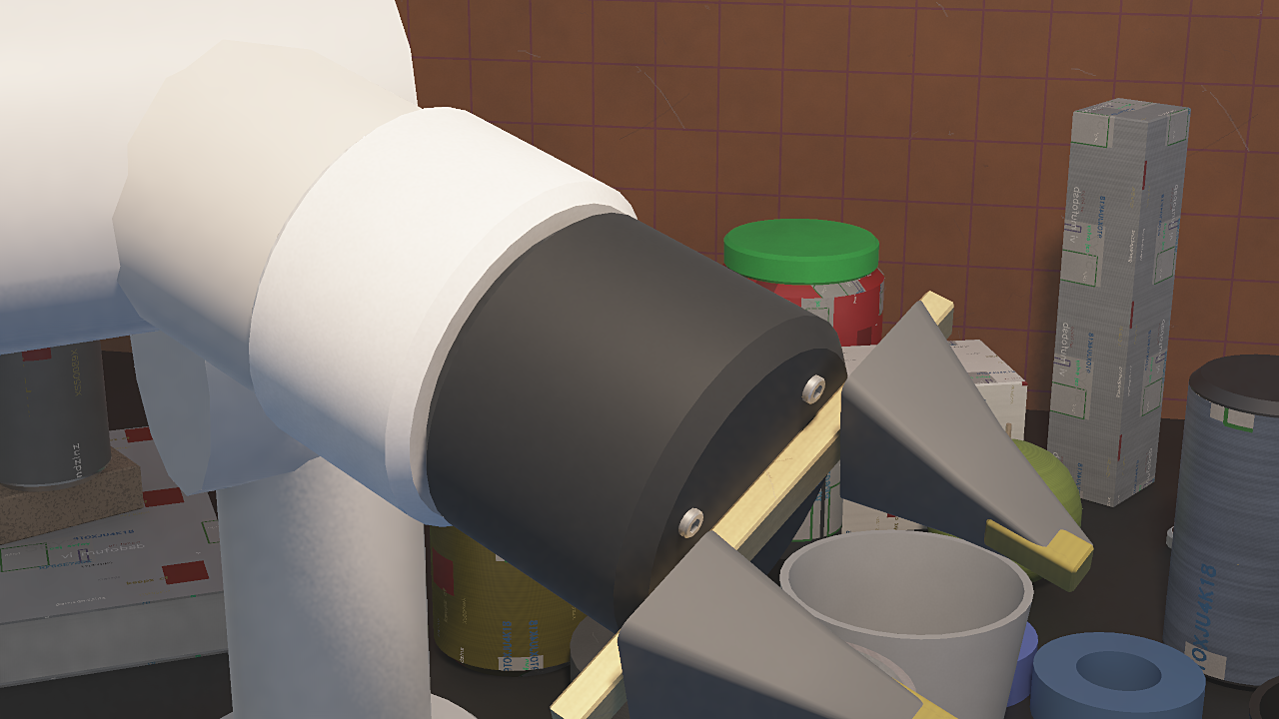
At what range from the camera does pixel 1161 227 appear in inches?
34.77

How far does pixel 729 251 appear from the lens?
94.5cm

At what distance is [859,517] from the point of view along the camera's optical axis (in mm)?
877

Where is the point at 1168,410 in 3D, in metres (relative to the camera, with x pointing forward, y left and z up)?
(1.135, -0.323, -0.031)

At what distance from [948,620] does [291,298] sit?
0.392 metres

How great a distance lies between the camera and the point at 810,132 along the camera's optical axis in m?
1.121

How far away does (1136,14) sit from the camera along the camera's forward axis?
106.5 centimetres

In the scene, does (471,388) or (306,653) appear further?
(306,653)

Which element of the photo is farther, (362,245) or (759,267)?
(759,267)

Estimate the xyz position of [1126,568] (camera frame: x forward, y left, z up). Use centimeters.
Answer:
(84.5, -22.1, -9.5)

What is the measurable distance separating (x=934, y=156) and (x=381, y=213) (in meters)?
0.827

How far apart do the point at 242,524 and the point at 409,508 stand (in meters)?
0.248

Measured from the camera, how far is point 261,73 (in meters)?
0.352

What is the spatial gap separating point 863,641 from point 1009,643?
0.050 m

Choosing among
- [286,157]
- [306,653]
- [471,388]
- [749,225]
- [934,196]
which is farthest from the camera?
[934,196]

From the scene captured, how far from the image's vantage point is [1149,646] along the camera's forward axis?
0.732 metres

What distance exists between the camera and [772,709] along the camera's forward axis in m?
0.289

